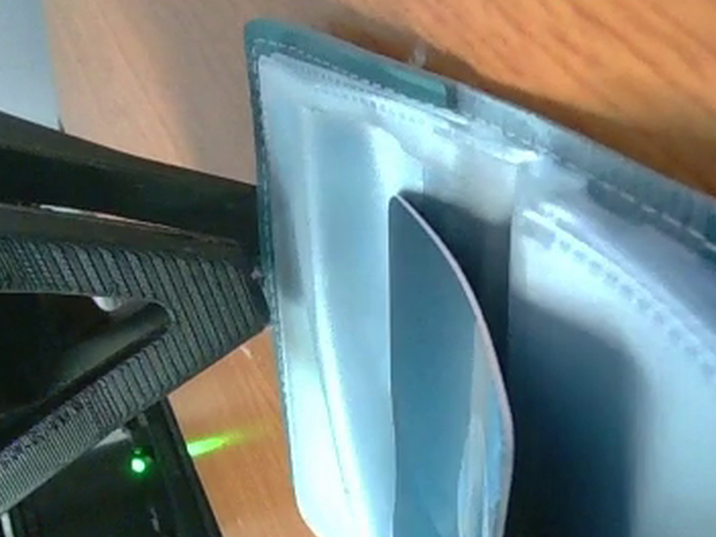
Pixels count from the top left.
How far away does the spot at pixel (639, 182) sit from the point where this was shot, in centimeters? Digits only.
7.0
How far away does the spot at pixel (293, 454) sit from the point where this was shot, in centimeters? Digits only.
16.9
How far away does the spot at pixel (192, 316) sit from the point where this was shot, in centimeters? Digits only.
13.9
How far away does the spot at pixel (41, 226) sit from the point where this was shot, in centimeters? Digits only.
13.3
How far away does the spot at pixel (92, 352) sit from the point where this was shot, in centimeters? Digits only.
15.1
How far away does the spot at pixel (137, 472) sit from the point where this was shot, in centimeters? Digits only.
41.0
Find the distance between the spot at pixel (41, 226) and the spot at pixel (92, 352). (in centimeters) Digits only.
2.8
